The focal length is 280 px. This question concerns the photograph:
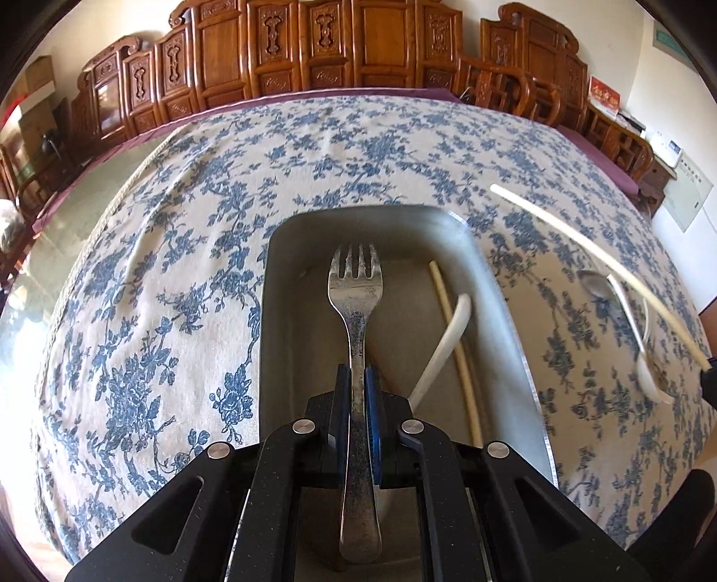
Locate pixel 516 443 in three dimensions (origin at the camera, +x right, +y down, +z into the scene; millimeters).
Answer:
(83, 73, 113)

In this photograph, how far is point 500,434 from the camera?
0.13 metres

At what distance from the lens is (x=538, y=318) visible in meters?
0.19

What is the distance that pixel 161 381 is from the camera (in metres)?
0.16

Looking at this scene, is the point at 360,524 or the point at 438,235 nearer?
the point at 360,524

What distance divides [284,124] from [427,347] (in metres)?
0.43

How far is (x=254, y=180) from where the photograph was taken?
0.908 feet

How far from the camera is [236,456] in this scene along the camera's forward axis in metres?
0.07

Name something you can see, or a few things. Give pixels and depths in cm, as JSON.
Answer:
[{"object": "blue-flowered tablecloth", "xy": [179, 251], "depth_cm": 22.3}, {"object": "pale chopstick", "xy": [464, 374], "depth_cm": 16.1}, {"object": "grey metal tray", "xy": [481, 306], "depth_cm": 15.2}, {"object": "steel fork", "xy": [356, 309], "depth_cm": 14.5}]

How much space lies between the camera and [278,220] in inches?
9.45

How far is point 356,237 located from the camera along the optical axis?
0.18 m

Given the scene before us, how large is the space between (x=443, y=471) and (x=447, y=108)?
0.63m

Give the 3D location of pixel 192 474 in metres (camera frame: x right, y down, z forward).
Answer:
(-0.045, 0.046, 0.054)

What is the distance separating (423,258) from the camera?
0.669ft

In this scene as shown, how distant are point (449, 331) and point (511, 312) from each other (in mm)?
63

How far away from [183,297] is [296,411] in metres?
0.14

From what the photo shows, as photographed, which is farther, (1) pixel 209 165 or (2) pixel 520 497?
(1) pixel 209 165

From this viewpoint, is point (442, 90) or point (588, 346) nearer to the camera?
point (588, 346)
